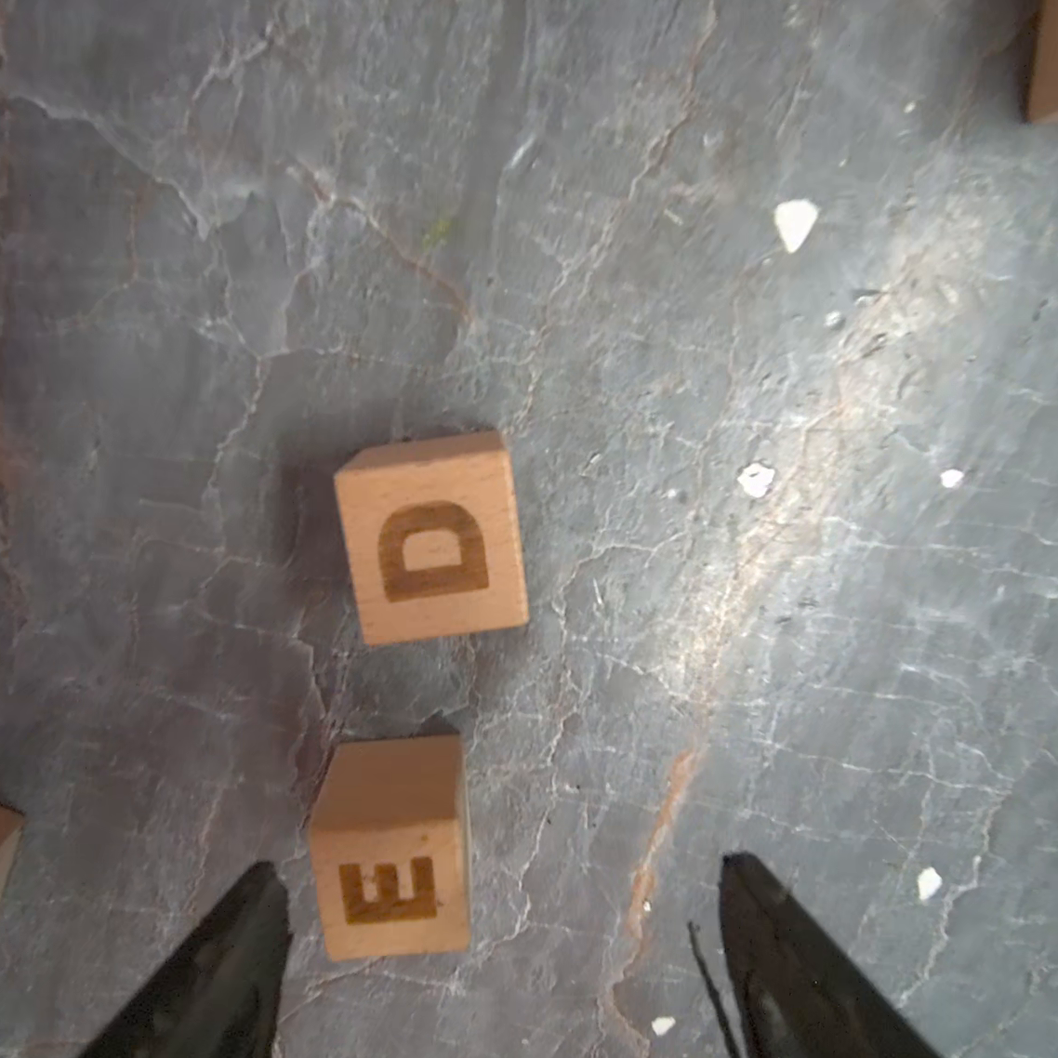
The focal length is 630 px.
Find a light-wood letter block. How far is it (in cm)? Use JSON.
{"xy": [390, 812], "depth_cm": 12.6}
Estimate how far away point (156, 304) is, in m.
0.126
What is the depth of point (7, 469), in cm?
13.3
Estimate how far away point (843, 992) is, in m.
0.067
